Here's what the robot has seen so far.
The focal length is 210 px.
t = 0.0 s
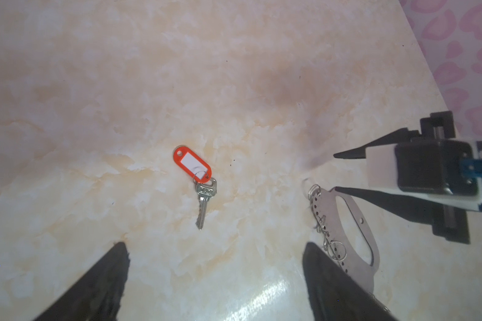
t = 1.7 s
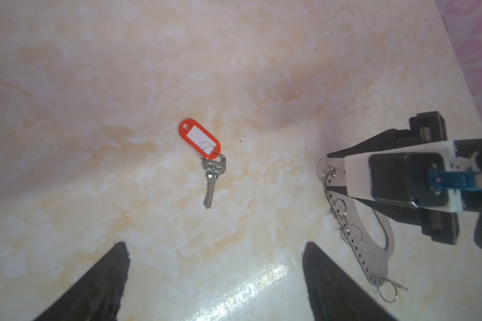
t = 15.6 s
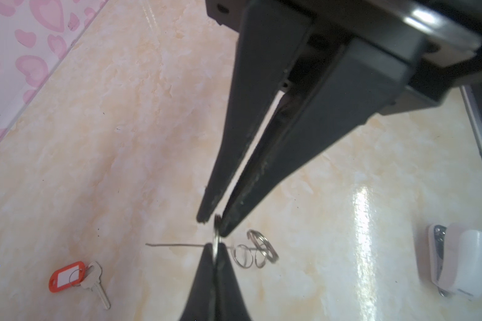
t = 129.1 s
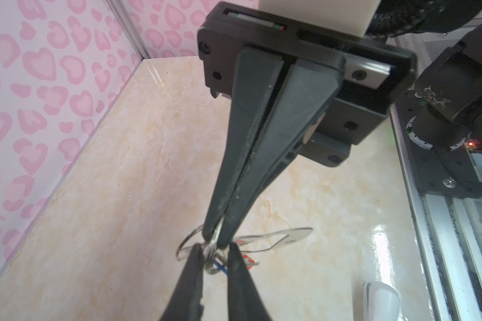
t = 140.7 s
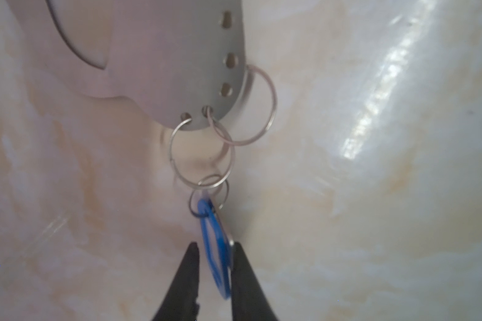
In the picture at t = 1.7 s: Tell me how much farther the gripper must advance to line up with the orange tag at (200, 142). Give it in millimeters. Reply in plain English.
125 mm more.
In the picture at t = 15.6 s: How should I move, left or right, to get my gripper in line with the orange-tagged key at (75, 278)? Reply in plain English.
Pretty sure it's left.
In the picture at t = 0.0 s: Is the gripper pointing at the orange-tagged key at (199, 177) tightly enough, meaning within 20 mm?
No.
